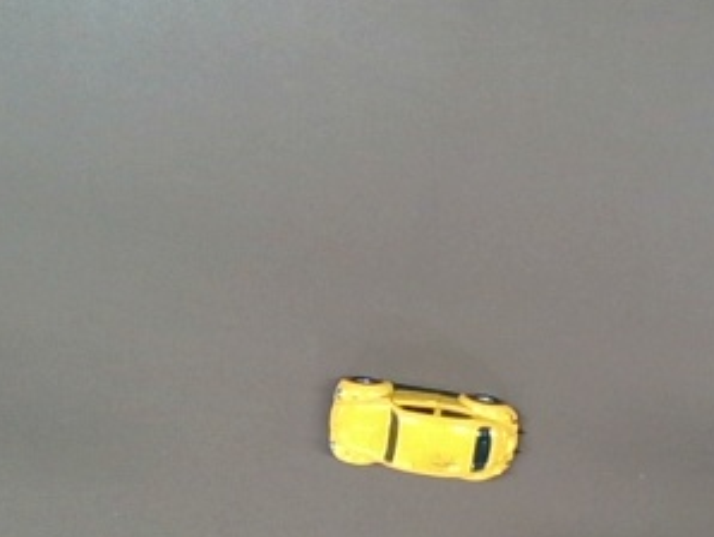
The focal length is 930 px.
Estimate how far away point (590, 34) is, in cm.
48.5
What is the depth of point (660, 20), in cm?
48.2
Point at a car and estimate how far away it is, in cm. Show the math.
Location: (425, 432)
Edges: (328, 416), (519, 446)
Apparent span = sqrt((519 - 328)^2 + (446 - 416)^2) = 193 px
Actual span ≈ 10.8 cm
Distance from the camera = focal length * actual span / apparent span = 930 * 10.8 / 193 = 52.0 cm
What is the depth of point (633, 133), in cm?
49.6
